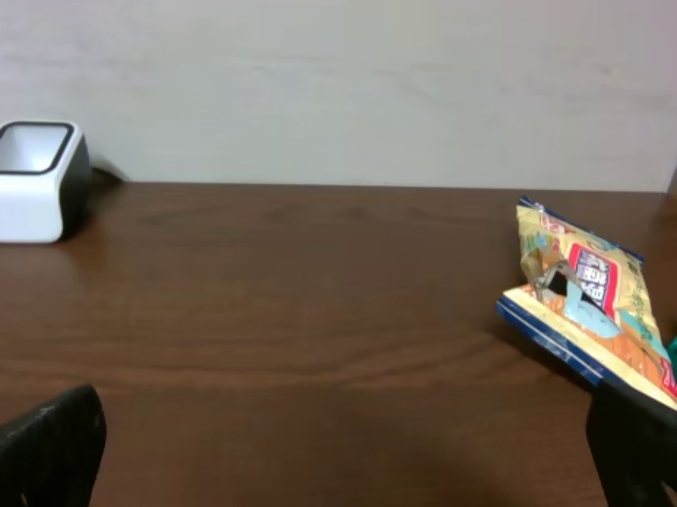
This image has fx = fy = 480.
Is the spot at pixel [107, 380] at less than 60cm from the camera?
yes
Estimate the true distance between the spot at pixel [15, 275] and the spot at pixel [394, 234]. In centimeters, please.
35.6cm
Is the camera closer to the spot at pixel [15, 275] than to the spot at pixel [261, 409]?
no
